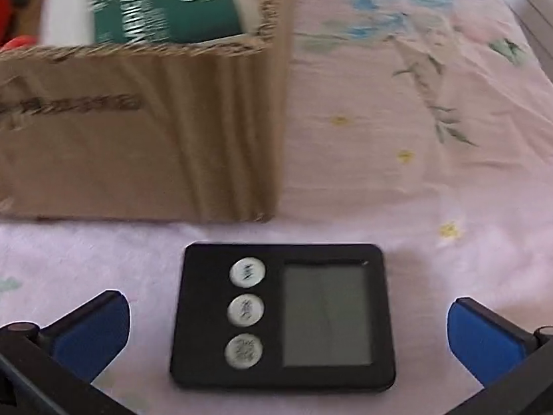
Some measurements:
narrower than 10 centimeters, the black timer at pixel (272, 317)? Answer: yes
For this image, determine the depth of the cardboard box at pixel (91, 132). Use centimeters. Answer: 13.7
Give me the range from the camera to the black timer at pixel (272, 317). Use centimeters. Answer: 15.0
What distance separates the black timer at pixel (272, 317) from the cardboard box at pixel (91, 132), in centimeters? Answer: 7.8
